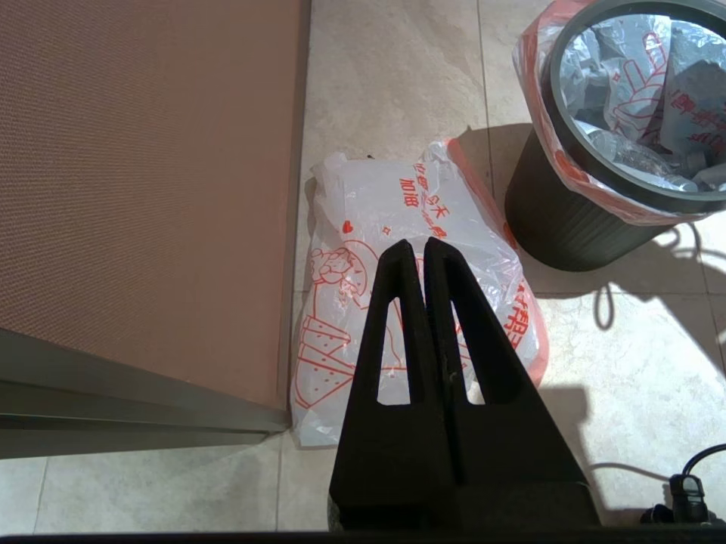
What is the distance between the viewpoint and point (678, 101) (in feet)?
1.837

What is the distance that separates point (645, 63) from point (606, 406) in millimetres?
437

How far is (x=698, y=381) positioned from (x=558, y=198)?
14.43 inches

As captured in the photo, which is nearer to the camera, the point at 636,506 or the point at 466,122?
the point at 636,506

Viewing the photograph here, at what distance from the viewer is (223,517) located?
637 mm

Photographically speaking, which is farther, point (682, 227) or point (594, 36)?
point (682, 227)

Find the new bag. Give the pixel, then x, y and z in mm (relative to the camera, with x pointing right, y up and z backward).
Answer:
(376,211), at (16, 76, -625)

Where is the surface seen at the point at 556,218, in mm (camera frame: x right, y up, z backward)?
(231, 64, -588)

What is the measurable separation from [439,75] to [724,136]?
45.2 centimetres

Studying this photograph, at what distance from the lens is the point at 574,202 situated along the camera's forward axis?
0.535 metres

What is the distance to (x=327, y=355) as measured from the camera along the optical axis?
0.586m

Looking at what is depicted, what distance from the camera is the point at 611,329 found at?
0.702 meters

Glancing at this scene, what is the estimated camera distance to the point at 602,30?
53.5 centimetres

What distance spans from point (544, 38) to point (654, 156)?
197 millimetres

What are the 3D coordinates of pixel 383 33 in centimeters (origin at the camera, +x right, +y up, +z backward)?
(3.4, 42.2, -87.8)

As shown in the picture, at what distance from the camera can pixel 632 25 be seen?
53.9 centimetres

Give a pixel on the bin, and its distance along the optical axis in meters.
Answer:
(571, 235), 0.595 meters

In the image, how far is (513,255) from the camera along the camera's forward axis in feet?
2.067
